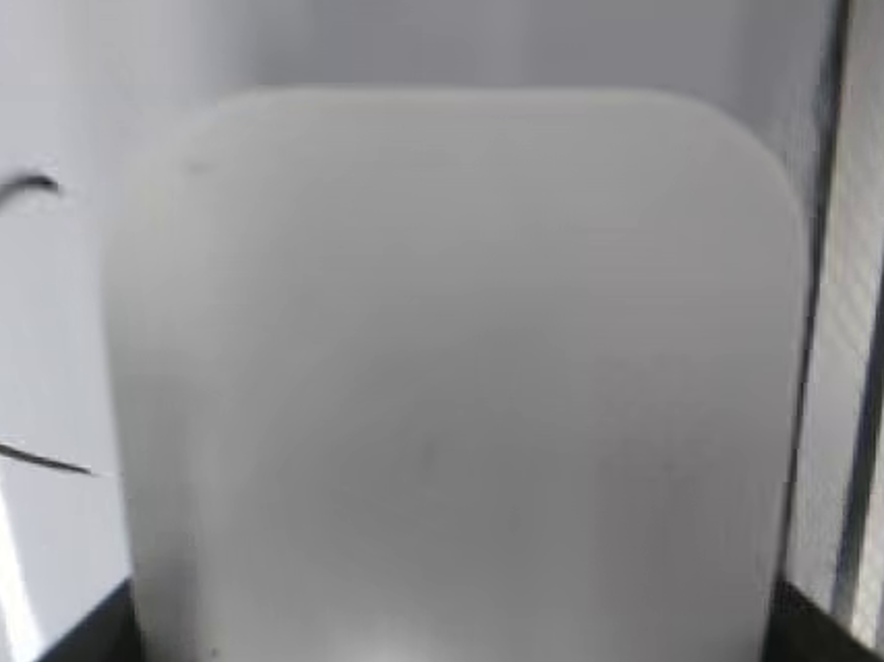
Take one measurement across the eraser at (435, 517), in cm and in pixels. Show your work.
True size ≈ 6.1 cm
Edge pixels: (131, 517), (777, 517)
Size in pixels = 777 - 131 = 646 px
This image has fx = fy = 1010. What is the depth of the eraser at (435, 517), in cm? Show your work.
Depth = focal length × true size / size in pixels = 1010 × 6.1 / 646 = 9.5 cm
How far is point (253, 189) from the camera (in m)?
0.09
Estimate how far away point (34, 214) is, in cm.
19.0
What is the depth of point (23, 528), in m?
0.22
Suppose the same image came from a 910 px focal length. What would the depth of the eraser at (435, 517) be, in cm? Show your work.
Depth = focal length × true size / size in pixels = 910 × 6.1 / 646 = 8.6 cm
